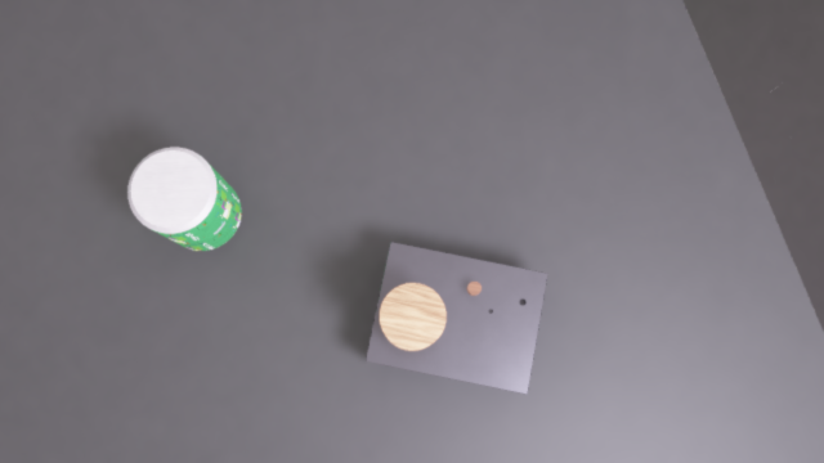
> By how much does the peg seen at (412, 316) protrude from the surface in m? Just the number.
0.06
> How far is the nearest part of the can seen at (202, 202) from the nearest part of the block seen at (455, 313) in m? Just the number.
0.15
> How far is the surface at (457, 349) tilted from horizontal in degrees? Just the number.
0
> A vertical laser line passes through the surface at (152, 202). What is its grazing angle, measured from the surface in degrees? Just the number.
90
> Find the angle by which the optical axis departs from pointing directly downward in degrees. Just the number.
10
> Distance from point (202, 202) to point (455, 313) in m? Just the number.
0.24
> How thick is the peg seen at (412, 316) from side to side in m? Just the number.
0.05
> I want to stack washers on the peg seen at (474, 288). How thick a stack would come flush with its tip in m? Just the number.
0.01
